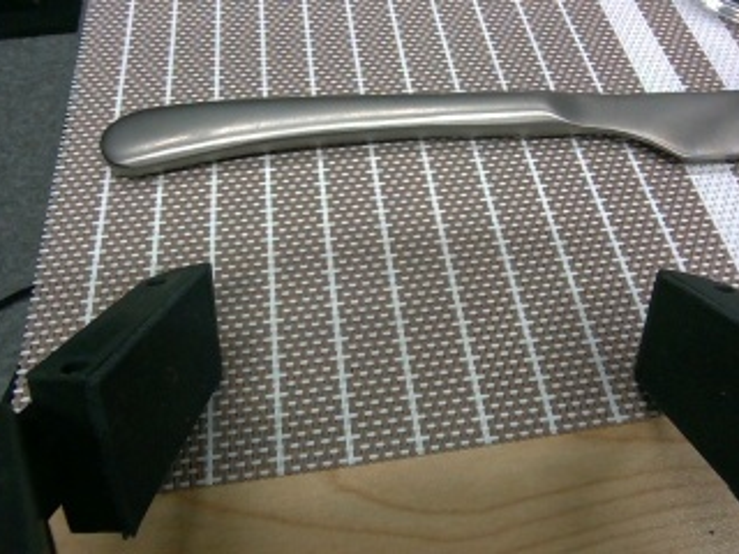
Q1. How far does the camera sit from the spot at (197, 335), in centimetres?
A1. 8.1 centimetres

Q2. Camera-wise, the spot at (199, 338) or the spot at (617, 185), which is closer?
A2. The spot at (199, 338)

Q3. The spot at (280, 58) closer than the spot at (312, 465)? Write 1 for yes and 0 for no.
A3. 0

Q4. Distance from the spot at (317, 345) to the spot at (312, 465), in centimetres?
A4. 2.3 centimetres

